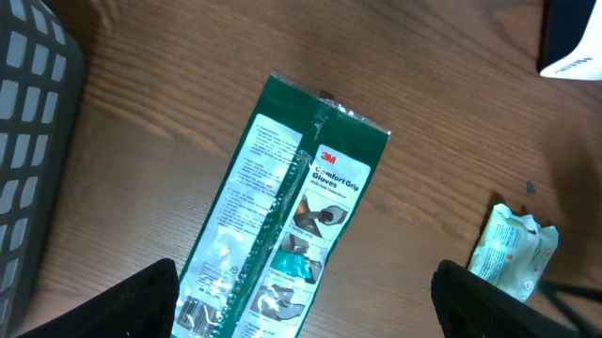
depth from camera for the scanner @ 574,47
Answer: Roughly 28.8 centimeters.
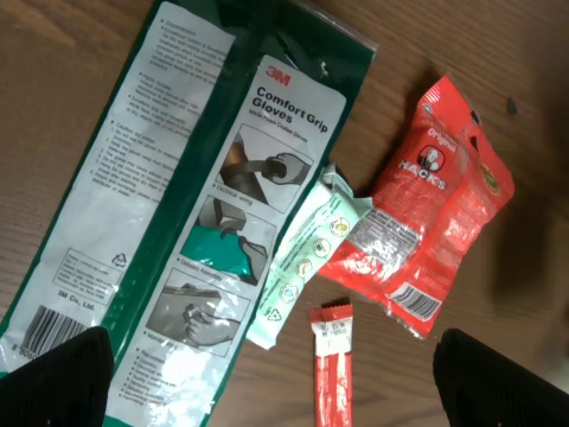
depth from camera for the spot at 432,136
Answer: Roughly 26.8 centimeters.
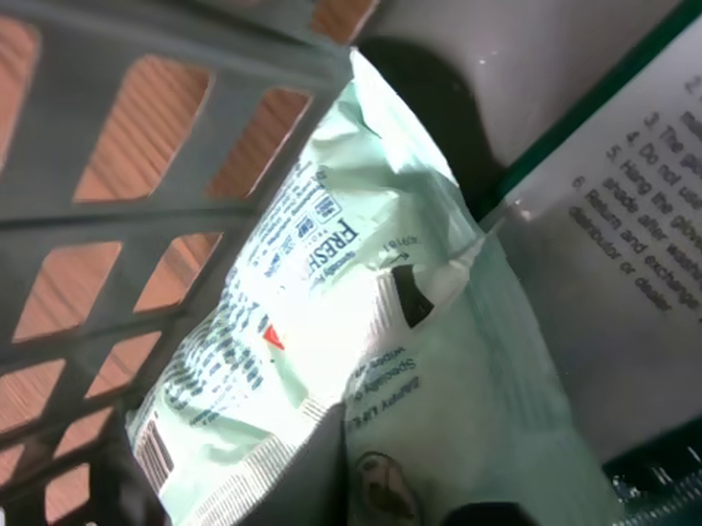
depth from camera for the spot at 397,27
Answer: Roughly 12.2 centimeters.
